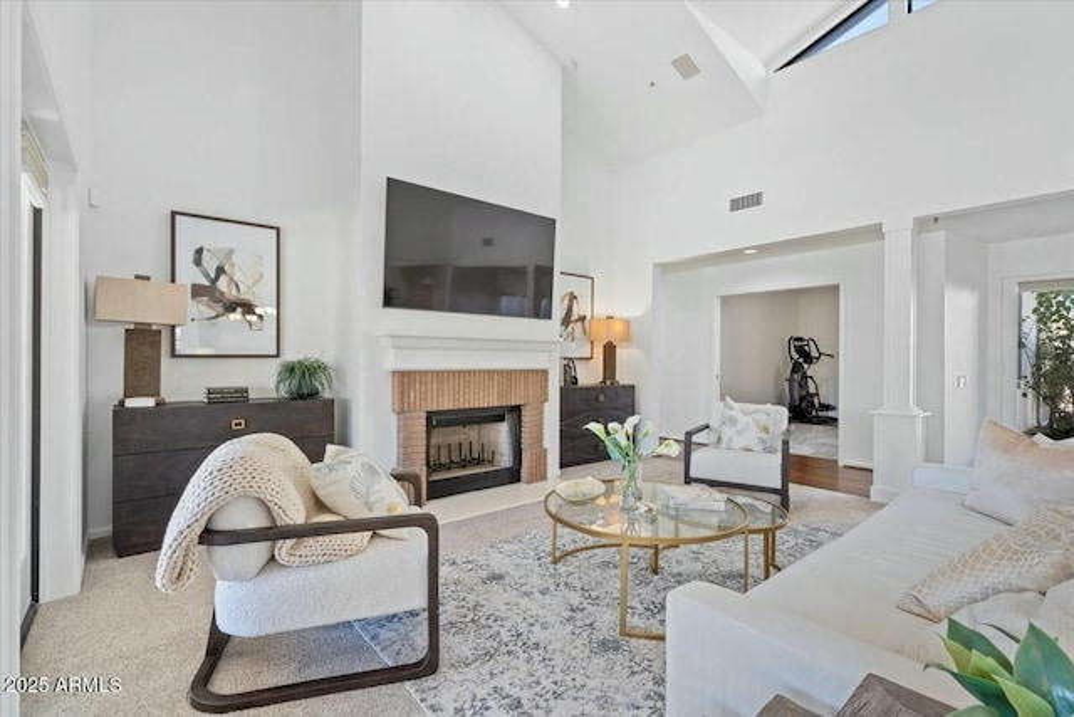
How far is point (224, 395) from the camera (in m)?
3.588
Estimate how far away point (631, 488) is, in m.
2.832
